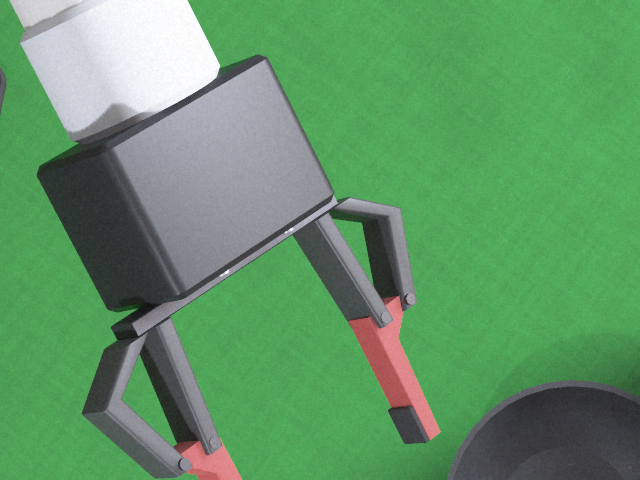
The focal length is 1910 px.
How far is pixel x=218, y=176 from where the picture was taken?
Answer: 68.7cm.
What's the depth to pixel x=263, y=384?
Answer: 95.6cm.
Verify: pixel x=63, y=252 has smaller depth from the camera than pixel x=213, y=99. (Y/N)
Answer: N.
I'd like to know which is nearer the camera: pixel x=509, y=413 or pixel x=65, y=216.
Answer: Pixel x=65, y=216.
Range to pixel x=537, y=133?
Answer: 97.9cm.
